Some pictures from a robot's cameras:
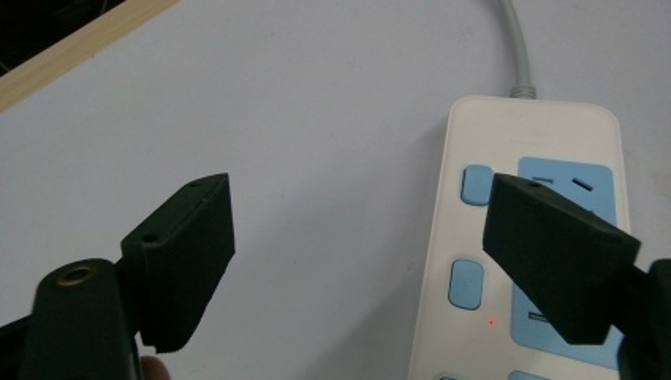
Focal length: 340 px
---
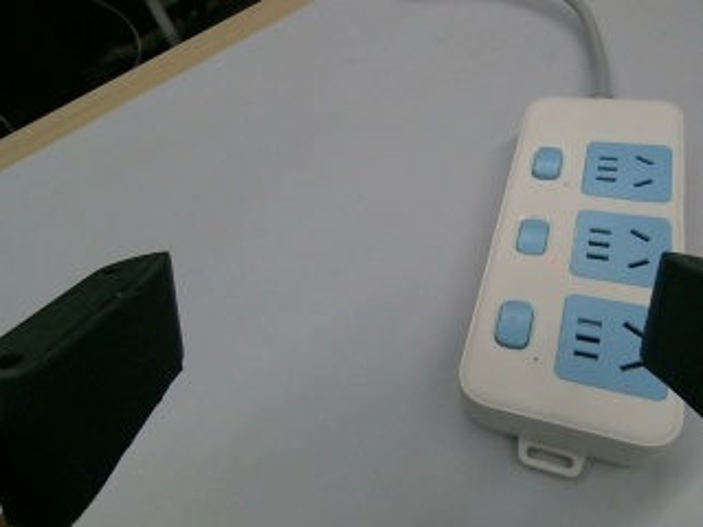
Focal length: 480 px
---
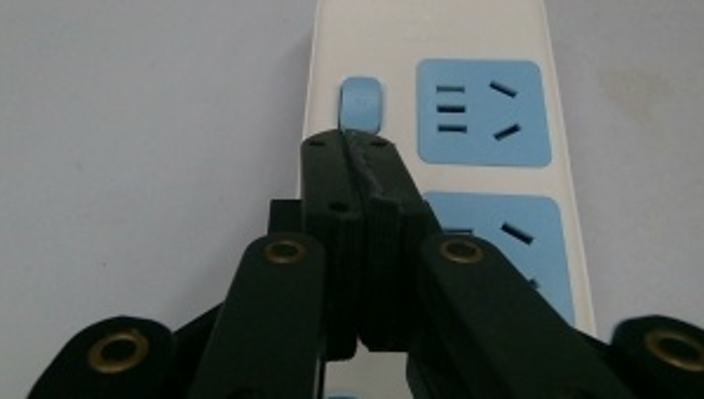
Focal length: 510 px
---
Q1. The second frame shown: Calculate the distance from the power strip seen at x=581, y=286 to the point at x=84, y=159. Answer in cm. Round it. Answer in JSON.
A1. {"answer_cm": 35}

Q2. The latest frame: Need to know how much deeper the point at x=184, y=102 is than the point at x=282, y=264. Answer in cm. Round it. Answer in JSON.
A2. {"answer_cm": 11}

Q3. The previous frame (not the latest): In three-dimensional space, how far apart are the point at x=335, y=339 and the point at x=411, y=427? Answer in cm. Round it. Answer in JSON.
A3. {"answer_cm": 5}

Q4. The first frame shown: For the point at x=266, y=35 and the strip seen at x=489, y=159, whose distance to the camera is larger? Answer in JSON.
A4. {"answer": "point at x=266, y=35"}

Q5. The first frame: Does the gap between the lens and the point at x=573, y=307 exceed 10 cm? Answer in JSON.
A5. {"answer": false}

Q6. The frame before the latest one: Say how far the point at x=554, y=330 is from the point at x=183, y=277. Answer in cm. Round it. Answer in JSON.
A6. {"answer_cm": 19}

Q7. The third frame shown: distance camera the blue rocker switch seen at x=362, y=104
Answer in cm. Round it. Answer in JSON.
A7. {"answer_cm": 14}

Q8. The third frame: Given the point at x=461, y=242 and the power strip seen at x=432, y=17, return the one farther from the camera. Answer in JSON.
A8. {"answer": "power strip seen at x=432, y=17"}

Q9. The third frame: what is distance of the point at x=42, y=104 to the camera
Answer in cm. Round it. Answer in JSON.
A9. {"answer_cm": 18}

